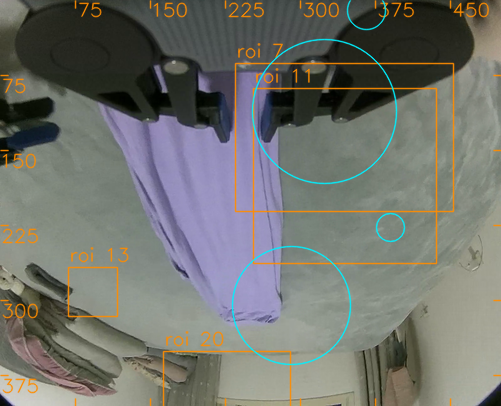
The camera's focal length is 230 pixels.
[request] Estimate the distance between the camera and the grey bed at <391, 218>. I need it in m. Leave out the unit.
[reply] 0.23
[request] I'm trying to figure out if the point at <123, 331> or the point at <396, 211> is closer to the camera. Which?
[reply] point at <396, 211>
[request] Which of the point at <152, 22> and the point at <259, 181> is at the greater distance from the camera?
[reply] point at <259, 181>
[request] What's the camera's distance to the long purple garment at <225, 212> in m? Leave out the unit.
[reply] 0.22
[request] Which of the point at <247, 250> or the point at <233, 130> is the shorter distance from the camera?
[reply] point at <233, 130>
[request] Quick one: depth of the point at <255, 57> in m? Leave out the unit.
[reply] 0.06
